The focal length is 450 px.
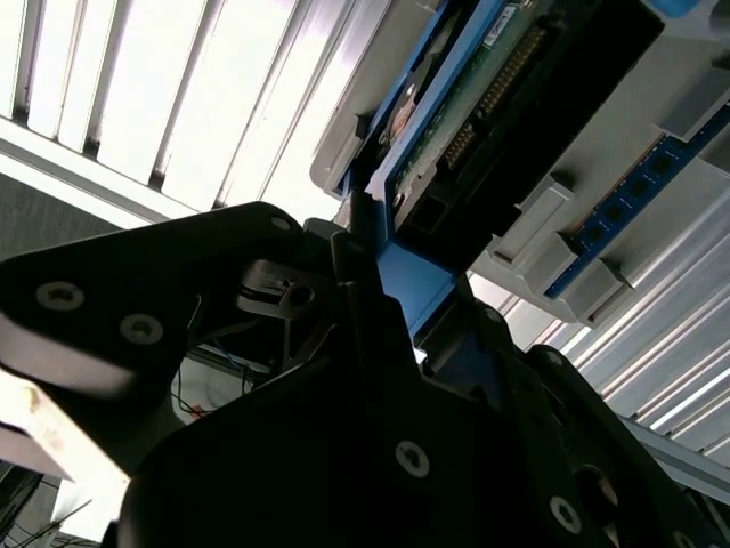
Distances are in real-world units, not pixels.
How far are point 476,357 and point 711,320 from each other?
299 millimetres

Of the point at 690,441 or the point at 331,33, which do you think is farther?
the point at 690,441

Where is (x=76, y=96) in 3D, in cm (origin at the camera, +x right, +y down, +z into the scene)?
(-15.7, -9.6, 24.5)

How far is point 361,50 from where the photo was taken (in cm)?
22.9

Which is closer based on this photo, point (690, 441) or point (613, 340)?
point (613, 340)

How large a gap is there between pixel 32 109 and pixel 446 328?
264 millimetres

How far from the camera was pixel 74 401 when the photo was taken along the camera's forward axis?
0.217 feet

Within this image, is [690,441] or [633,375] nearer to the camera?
[633,375]

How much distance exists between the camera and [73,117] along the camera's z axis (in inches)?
9.87

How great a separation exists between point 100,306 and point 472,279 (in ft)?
0.824

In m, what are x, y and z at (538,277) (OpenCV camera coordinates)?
(0.106, 0.004, 0.271)

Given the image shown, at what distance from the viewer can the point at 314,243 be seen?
11.3cm

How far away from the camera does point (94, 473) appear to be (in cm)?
6.3

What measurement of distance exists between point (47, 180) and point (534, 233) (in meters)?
0.292

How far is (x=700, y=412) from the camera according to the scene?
358 millimetres

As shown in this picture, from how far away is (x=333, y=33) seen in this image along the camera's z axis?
226 millimetres

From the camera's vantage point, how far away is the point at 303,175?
265 mm

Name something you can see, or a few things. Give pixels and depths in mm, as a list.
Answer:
- round recessed pivot (299, 295): 109 mm
